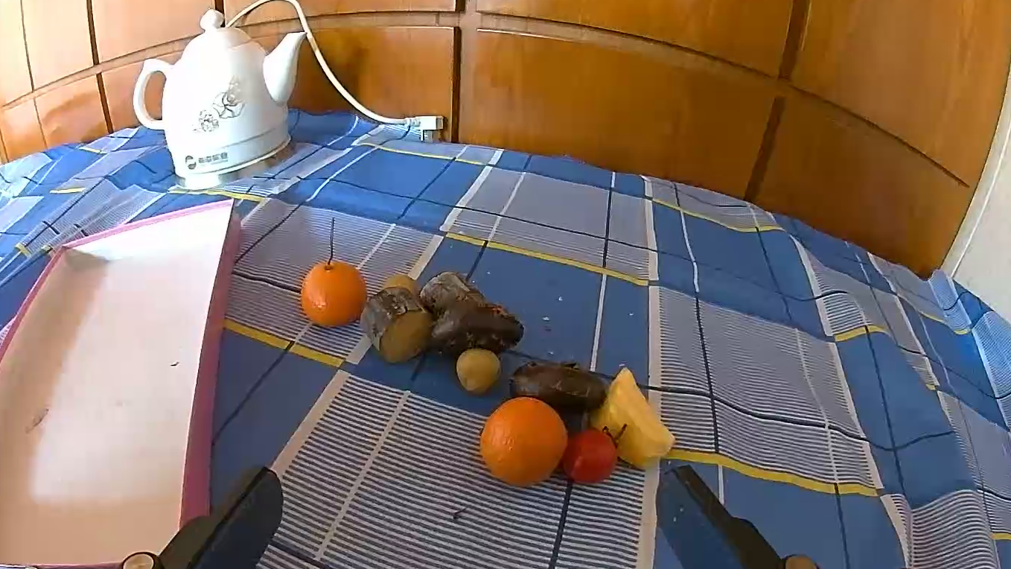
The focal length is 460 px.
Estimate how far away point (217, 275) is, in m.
0.261
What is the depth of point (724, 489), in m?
0.201
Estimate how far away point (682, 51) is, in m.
0.403
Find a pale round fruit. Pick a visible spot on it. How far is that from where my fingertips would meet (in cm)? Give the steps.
Where the fingertips would meet: pixel (472, 459), depth ≈ 12.9 cm
Pale round fruit: pixel (476, 365), depth ≈ 23.8 cm
Forward = object depth - fingertip depth = 23.8 - 12.9 = 10.9 cm
Right of the fingertips ≈ 0.3 cm
Down from the fingertips ≈ -2.0 cm
Straight-line distance = √(forward² + right² + down²) = √(10.9² + 0.3² + (-2.0)²) = 11.1 cm
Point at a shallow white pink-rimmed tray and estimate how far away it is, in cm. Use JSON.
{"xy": [95, 398], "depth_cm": 21.0}
